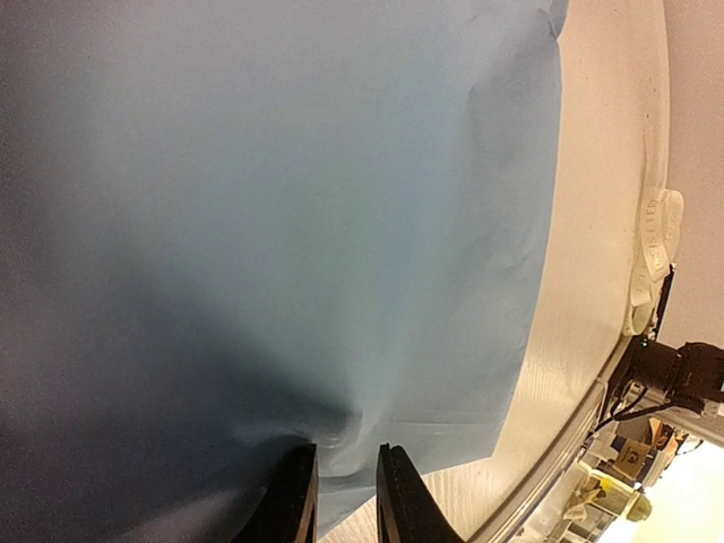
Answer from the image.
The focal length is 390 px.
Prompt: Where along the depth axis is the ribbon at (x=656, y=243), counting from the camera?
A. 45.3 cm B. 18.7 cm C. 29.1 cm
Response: C

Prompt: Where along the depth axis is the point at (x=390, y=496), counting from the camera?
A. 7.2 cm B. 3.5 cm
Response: A

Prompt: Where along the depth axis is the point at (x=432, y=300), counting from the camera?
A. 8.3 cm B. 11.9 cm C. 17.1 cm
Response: B

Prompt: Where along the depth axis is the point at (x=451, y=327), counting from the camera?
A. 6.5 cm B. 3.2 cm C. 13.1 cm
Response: C

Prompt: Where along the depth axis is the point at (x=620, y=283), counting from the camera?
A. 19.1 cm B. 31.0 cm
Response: B

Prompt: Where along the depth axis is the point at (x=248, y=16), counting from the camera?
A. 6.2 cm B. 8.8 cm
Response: A

